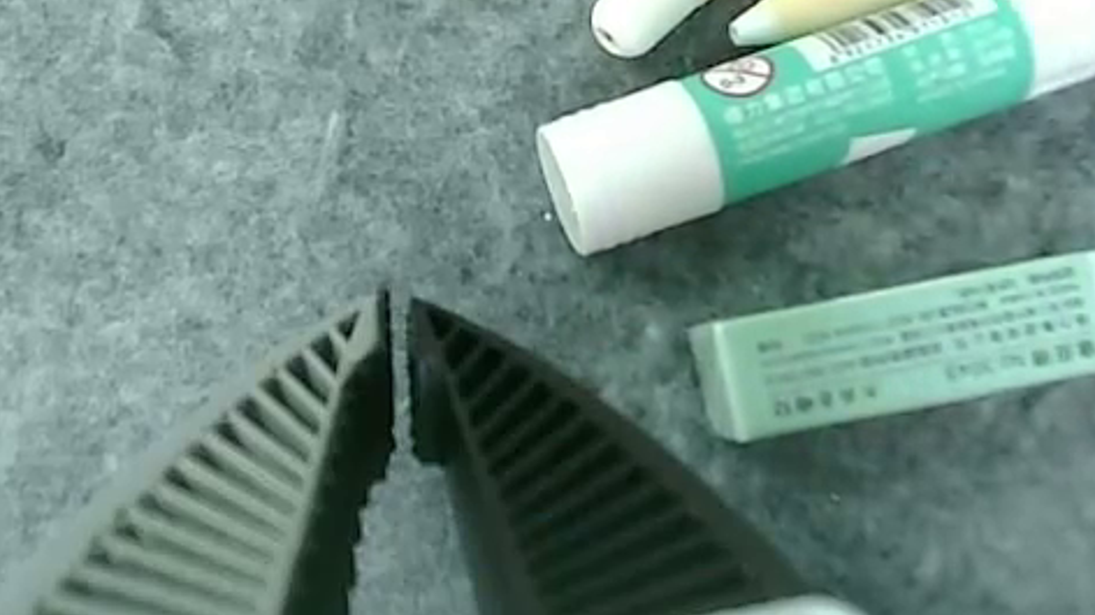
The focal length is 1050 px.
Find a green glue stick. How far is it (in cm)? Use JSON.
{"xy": [650, 161], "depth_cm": 14.0}
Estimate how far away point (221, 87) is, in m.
0.17
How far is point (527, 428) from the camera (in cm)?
10.8
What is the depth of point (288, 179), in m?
0.16
